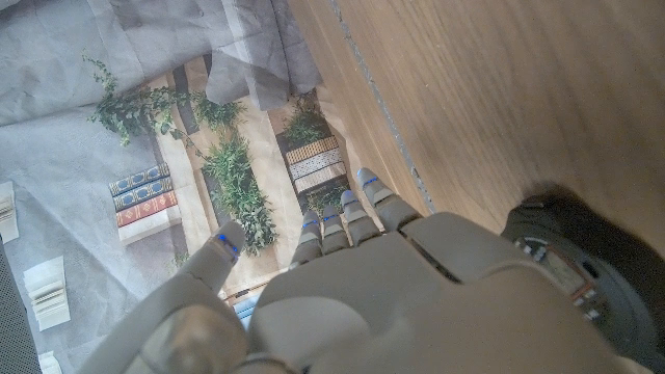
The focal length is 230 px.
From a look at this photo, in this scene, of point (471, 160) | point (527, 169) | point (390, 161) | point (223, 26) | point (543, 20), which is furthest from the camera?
point (223, 26)

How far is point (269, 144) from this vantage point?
0.523 meters

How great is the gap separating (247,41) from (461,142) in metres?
0.596

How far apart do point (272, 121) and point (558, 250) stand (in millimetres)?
508

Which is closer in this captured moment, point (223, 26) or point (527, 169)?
point (527, 169)

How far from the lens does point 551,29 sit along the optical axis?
8.8cm

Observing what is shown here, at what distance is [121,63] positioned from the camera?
59.1cm

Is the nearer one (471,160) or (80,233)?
(471,160)

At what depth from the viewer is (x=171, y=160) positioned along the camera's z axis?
53.1 centimetres

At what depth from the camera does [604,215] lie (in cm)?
9.8

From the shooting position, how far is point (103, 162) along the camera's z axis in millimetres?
540

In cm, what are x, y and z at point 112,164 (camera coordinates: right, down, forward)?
(-49.6, -5.9, 53.8)

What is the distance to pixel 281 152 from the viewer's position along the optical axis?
524mm

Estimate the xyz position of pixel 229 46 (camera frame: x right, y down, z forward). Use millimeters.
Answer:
(-247, -338, 586)

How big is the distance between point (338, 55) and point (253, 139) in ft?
0.859

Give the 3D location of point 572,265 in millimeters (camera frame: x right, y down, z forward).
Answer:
(111, 30, 105)

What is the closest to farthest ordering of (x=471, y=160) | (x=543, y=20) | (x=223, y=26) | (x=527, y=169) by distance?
1. (x=543, y=20)
2. (x=527, y=169)
3. (x=471, y=160)
4. (x=223, y=26)

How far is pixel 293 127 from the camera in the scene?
527 millimetres

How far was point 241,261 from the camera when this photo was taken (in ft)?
1.661

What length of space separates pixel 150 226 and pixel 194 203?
0.108m

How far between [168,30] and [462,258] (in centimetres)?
78.1

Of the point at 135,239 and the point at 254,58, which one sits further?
the point at 254,58

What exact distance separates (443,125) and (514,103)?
0.065 metres
